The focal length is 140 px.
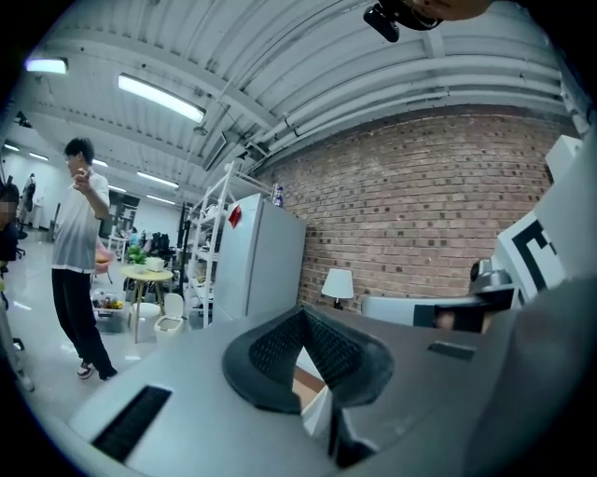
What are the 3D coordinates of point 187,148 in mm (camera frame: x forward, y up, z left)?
(2147, 1785, 2304)

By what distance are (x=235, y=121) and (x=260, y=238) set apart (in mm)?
1969

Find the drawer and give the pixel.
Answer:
(305, 379)

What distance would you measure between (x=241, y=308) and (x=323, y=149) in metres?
1.66

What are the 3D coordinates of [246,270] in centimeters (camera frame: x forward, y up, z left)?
(80.9, -20.9, 32.2)

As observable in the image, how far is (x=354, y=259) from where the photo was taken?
3.254ft

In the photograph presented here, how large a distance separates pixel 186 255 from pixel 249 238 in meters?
2.38

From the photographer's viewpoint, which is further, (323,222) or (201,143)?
(201,143)

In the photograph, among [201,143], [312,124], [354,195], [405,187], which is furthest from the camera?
[201,143]

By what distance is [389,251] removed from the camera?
84.7 centimetres

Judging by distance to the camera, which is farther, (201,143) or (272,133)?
(201,143)

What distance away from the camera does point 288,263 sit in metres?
1.09

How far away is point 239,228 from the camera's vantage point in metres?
0.95

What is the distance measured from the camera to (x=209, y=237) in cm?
206.4

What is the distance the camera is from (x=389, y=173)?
92.0cm

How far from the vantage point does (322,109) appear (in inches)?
48.66

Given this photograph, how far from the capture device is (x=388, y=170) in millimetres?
928

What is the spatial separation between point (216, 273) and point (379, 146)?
69.43 inches
